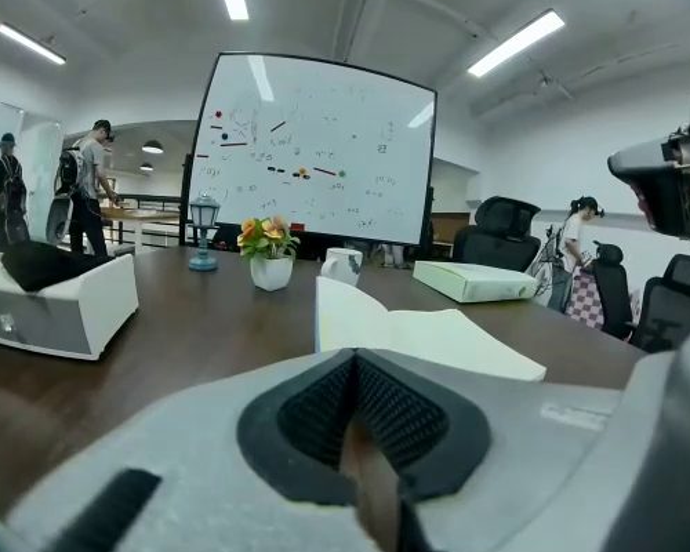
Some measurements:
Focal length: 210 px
notebook (x, y) = (434, 340)
